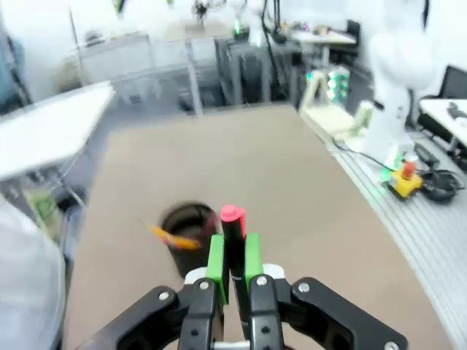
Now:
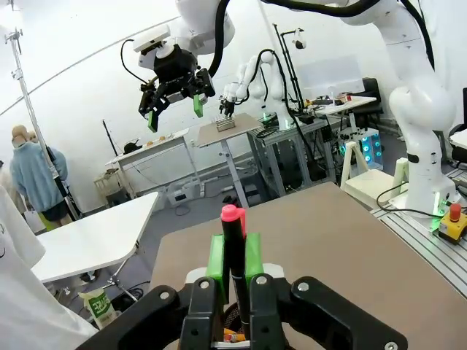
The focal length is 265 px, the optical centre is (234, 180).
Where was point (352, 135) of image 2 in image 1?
[322, 69]
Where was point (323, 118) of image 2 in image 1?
[297, 44]
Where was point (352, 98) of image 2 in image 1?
[330, 33]
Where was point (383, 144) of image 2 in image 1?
[351, 87]
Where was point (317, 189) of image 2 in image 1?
[275, 109]
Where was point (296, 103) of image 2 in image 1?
[273, 23]
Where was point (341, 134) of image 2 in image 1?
[311, 65]
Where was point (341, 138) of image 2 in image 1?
[310, 69]
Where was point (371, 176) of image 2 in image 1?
[331, 112]
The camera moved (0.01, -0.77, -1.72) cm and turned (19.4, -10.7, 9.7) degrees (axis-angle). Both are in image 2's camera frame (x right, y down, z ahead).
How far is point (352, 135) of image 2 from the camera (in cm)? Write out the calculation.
Same point in image 1: (322, 69)
Lens distortion: too large to triangulate
Depth by eye ≈ 256.7 cm
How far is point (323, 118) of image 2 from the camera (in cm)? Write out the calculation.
Same point in image 1: (297, 44)
Lens distortion: too large to triangulate
Depth by eye ≈ 245.3 cm
